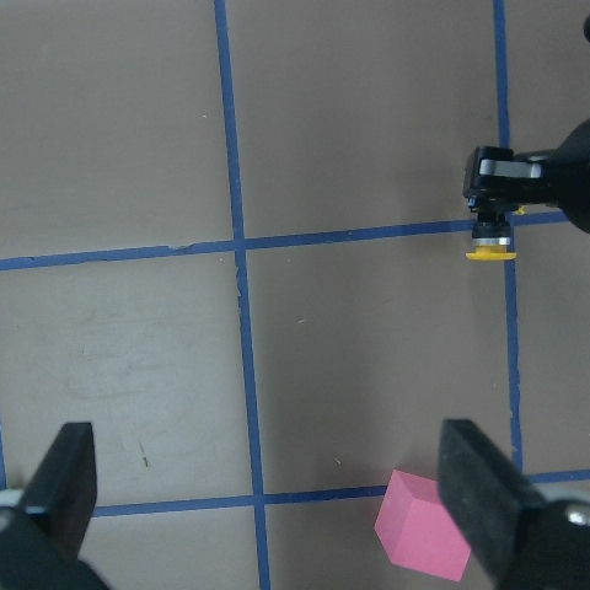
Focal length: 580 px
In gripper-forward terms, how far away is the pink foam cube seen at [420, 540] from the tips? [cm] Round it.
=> 28
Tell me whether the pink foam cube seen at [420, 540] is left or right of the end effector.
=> right
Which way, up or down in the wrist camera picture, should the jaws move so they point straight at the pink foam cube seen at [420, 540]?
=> down
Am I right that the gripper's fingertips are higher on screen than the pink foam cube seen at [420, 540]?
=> yes
